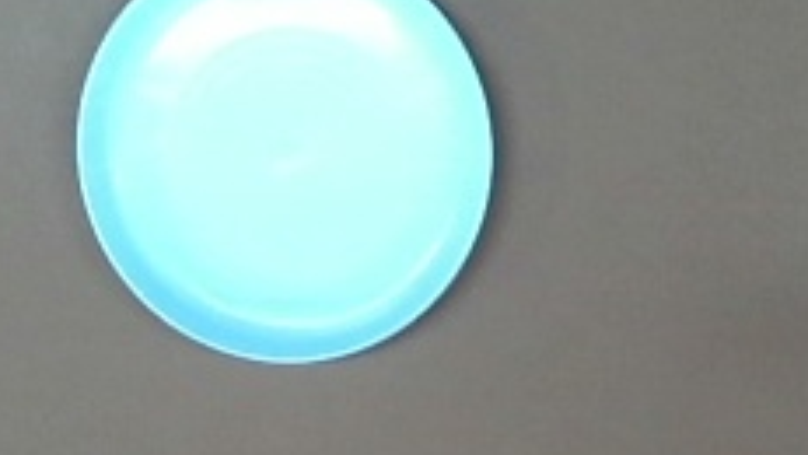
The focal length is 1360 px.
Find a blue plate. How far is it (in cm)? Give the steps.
Pixel: (285, 113)
Endpoints: (78, 150), (491, 150)
Size in pixels = 491 − 78 = 413 px
Actual size ≈ 18.4 cm
Distance from the camera = focal length × actual size / size in pixels = 1360 × 18.4 / 413 = 60.6 cm
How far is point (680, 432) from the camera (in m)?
0.632
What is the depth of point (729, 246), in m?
0.612
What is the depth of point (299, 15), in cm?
59.3
